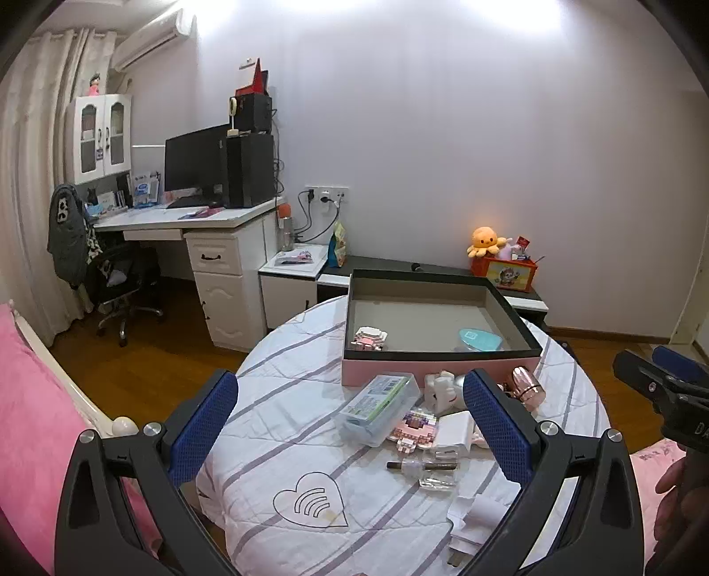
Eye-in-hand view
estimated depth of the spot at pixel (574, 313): 1.44 meters
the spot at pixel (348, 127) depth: 1.25 meters
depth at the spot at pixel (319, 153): 1.34 meters
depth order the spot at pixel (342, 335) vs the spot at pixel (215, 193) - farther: The spot at pixel (215, 193)
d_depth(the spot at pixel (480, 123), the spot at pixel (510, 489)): 0.91 meters
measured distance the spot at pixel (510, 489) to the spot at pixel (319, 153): 1.53 meters
